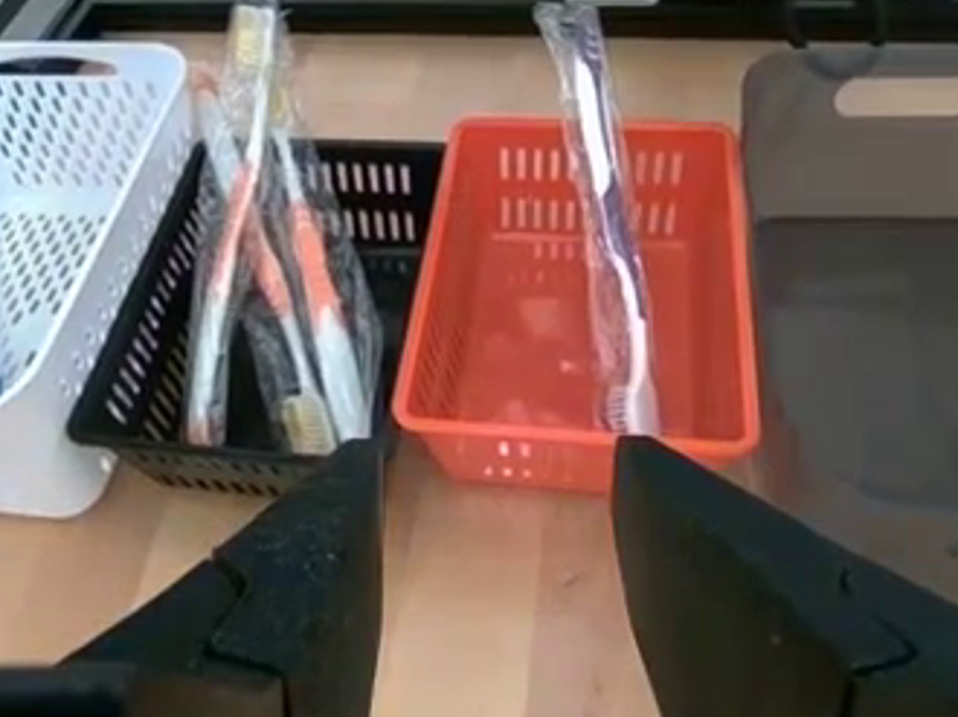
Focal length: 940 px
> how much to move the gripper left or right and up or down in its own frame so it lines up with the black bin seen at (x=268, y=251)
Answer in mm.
65 millimetres to the left, 51 millimetres down
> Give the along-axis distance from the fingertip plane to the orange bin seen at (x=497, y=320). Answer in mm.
269 millimetres
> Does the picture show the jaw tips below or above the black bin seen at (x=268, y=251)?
below
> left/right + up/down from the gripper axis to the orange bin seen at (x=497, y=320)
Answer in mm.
27 millimetres to the right, 84 millimetres down
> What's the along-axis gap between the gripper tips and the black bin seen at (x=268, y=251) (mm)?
260 millimetres
